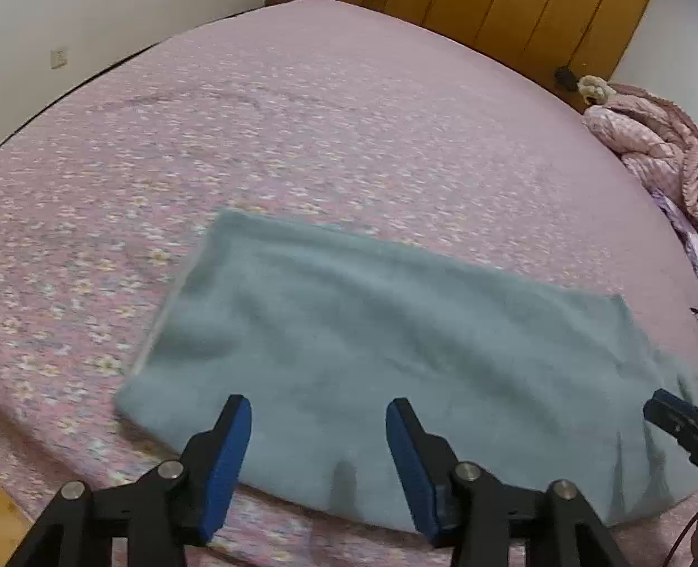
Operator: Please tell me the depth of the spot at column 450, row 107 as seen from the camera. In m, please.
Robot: 0.45 meters
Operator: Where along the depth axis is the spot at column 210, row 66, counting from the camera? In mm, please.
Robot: 347 millimeters
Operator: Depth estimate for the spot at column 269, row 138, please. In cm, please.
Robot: 26 centimeters
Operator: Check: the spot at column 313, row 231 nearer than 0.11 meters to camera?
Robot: nope
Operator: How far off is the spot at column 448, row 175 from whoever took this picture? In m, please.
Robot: 0.31 meters
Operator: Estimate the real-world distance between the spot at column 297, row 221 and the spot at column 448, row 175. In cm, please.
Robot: 17 centimeters
